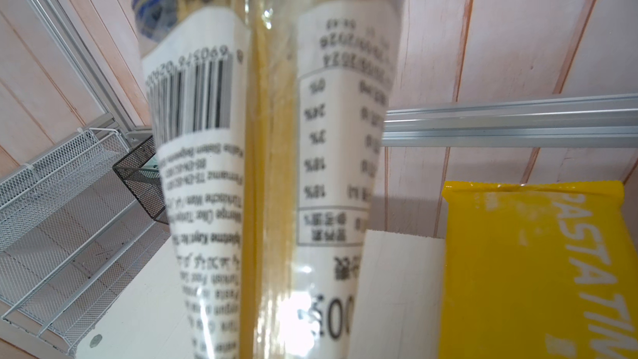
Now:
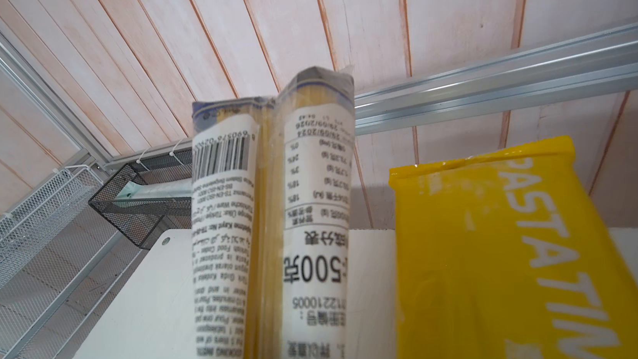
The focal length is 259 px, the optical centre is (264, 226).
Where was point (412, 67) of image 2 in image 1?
[459, 93]
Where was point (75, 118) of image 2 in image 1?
[104, 81]
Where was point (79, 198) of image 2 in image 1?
[102, 162]
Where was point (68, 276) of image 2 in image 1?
[77, 237]
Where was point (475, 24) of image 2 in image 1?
[526, 65]
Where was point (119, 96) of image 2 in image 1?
hidden
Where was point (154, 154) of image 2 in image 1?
hidden
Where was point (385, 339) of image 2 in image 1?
[429, 326]
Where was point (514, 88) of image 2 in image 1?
[552, 128]
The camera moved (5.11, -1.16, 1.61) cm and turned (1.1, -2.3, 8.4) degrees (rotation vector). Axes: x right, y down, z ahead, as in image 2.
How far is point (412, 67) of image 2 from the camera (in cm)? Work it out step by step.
Same point in image 1: (459, 93)
Lens distortion: small, but non-square pixels can throw off triangulation
Depth by eye: about 24.5 cm
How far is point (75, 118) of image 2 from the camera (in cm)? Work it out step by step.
Same point in image 1: (104, 81)
Lens distortion: small, but non-square pixels can throw off triangulation
Depth by eye: about 56.7 cm
